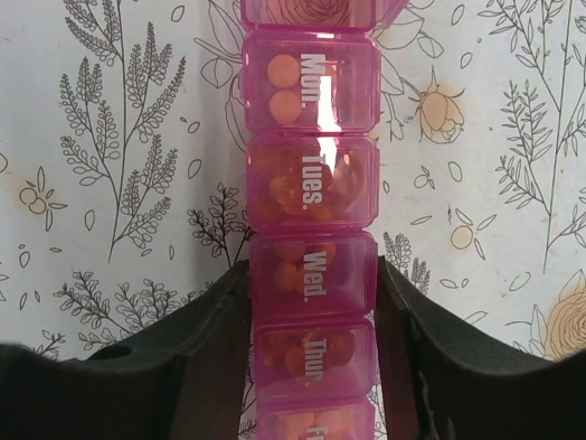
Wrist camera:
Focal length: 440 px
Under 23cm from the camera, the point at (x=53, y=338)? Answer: Yes.
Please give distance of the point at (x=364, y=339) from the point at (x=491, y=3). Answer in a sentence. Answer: The distance separating the point at (x=364, y=339) and the point at (x=491, y=3) is roughly 12.3cm.
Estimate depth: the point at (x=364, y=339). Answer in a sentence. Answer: The distance from the camera to the point at (x=364, y=339) is 13.8cm.
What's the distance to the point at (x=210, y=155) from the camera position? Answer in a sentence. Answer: From the viewpoint of this photo, the point at (x=210, y=155) is 14.5cm away.
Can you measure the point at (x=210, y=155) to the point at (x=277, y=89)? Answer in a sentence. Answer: A straight line from the point at (x=210, y=155) to the point at (x=277, y=89) would be 3.6cm long.
